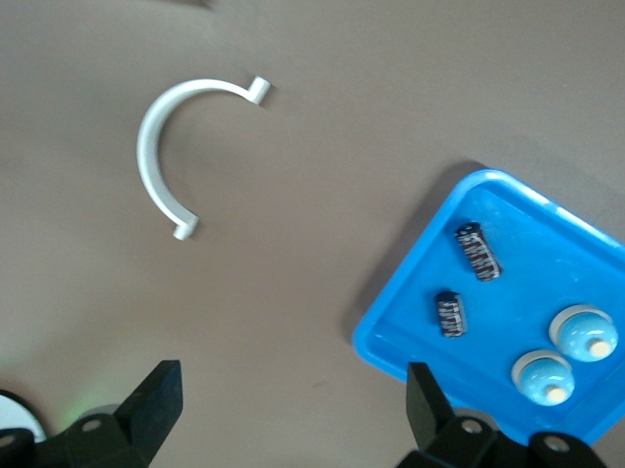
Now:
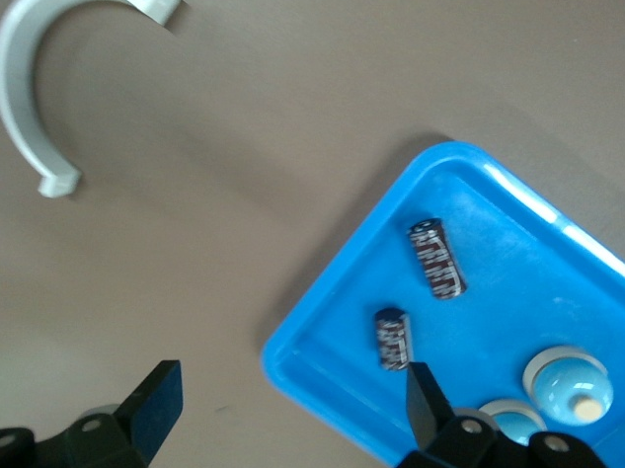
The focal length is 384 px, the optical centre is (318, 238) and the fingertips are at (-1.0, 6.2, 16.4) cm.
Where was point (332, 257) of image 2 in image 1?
[398, 259]
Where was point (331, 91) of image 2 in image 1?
[387, 138]
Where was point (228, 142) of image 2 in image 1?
[312, 184]
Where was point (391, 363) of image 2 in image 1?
[451, 332]
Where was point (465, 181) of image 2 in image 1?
[493, 192]
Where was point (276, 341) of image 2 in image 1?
[363, 327]
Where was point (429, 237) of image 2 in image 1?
[473, 238]
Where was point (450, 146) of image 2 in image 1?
[482, 173]
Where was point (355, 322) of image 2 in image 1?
[420, 305]
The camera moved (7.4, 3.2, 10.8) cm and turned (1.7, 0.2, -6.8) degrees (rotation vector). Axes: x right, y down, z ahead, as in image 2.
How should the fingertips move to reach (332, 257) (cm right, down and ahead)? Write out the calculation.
In image 1: (398, 259)
Lens distortion: small
Without the rotation = (398, 259) rotated by (-1.7, -0.2, 6.8) degrees = (393, 280)
Shift in x = 393 - 332 = 61 px
Pixels from centre = 393 - 318 = 75 px
Depth = (focal length * move right - pixels from centre * move ahead) / shift = (384 * 7.4 - 75 * 10.8) / 61 = (2841.6 - 810) / 61 = 2031.6 / 61 = 33.3 cm
Right of the camera = (x - centre x) * depth / focal length = (332 - 318) * 33.3 / 384 = 1.2 cm
Down from the camera = (y - centre y) * depth / focal length = (257 - 238) * 33.3 / 384 = 1.6 cm
Offset = (right, down, depth) - fingertips = (1.2, 1.6, 33.3) - (-1.0, 6.2, 16.4) = (2.2, -4.6, 16.9) cm
Between the fingers? no
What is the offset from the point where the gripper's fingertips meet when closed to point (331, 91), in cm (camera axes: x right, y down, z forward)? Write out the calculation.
In image 1: (387, 138)
Lens distortion: small
Without the rotation = (387, 138) rotated by (-1.7, -0.2, 6.8) degrees = (396, 159)
Shift in y = 159 - 91 = 68 px
Pixels from centre = 159 - 238 = -79 px
Depth = (focal length * move down - pixels from centre * move ahead) / shift = (384 * 3.2 - (-79) * 10.8) / 68 = (1228.8 - (-853.2)) / 68 = 2082 / 68 = 30.6 cm
Right of the camera = (x - centre x) * depth / focal length = (331 - 318) * 30.6 / 384 = 1.0 cm
Down from the camera = (y - centre y) * depth / focal length = (91 - 238) * 30.6 / 384 = -11.7 cm
Offset = (right, down, depth) - fingertips = (1.0, -11.7, 30.6) - (-1.0, 6.2, 16.4) = (2.0, -17.9, 14.2) cm
Between the fingers? no
